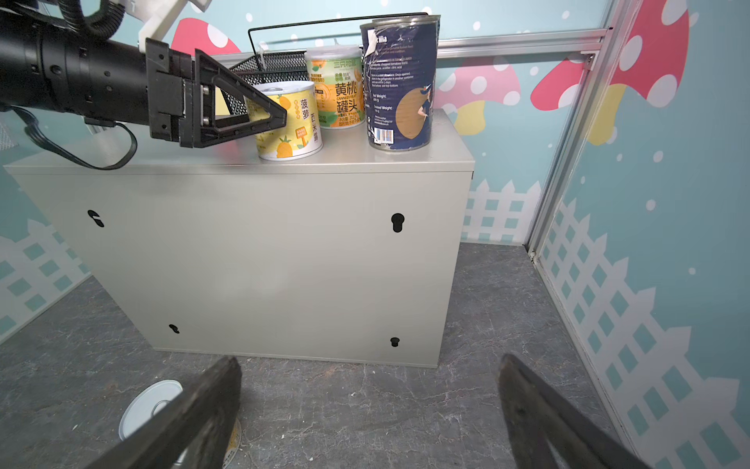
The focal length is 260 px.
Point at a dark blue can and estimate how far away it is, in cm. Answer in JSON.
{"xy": [399, 41], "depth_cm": 23.0}
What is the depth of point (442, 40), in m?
0.506
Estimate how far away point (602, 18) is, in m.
0.463
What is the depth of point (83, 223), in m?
0.340
